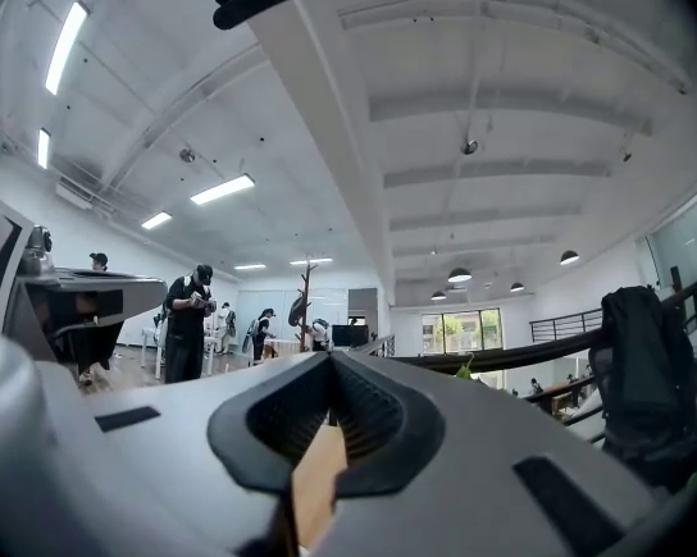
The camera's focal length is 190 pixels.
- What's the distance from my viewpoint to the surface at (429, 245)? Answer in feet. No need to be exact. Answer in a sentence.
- Seen from the camera, the surface at (429, 245) lies at a depth of 18 feet.
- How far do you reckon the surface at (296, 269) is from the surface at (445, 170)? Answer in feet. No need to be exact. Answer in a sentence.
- The actual distance between the surface at (296, 269) and the surface at (445, 170) is close to 17 feet.
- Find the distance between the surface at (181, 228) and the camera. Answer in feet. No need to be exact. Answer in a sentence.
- The surface at (181, 228) has a depth from the camera of 15 feet.
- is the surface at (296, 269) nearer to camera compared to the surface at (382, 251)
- no
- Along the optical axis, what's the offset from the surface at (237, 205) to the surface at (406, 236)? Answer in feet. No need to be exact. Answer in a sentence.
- The camera's distance to the surface at (406, 236) is greater than its distance to the surface at (237, 205) by 4 feet.
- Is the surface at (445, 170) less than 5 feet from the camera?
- no
